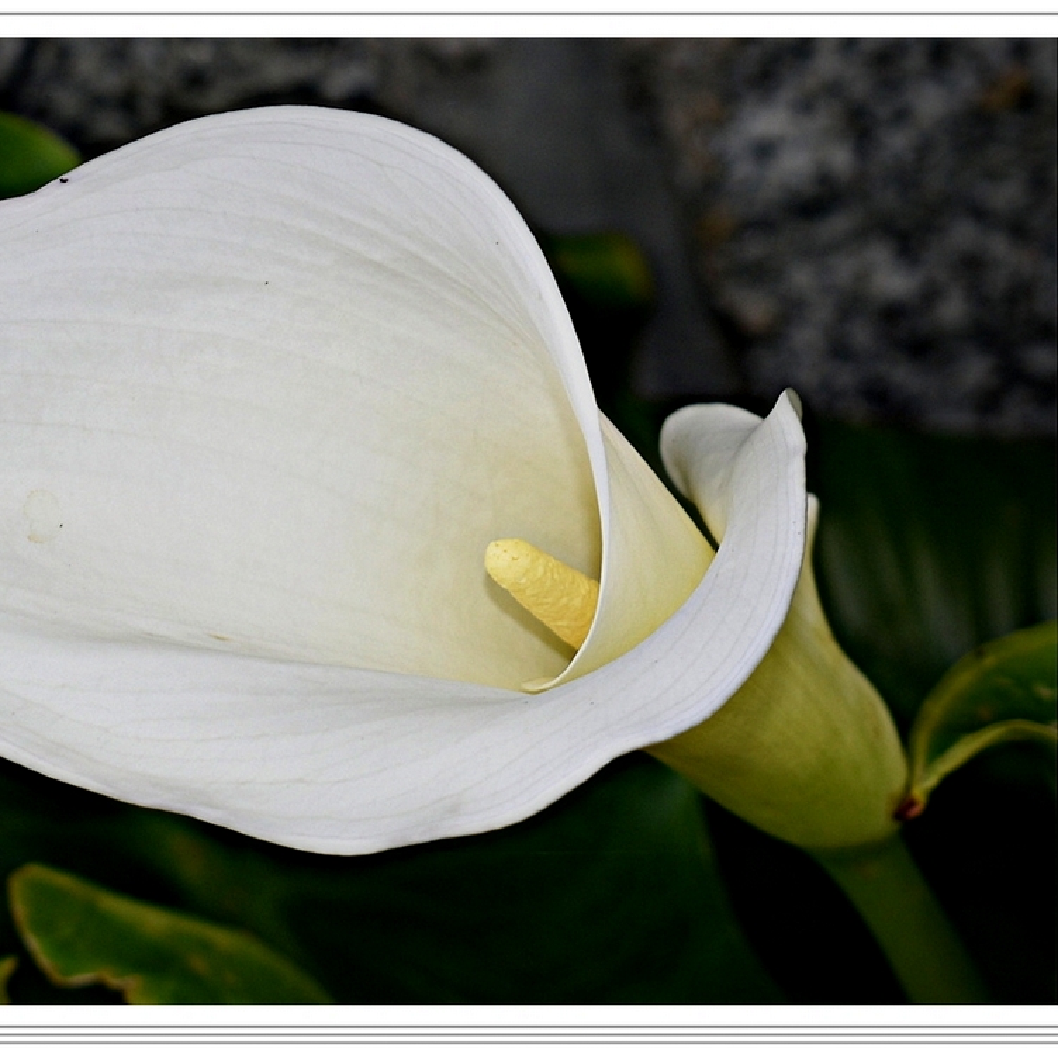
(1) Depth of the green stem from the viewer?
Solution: Roughly 8.2 in
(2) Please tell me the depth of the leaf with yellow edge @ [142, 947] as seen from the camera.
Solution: Roughly 8.8 in
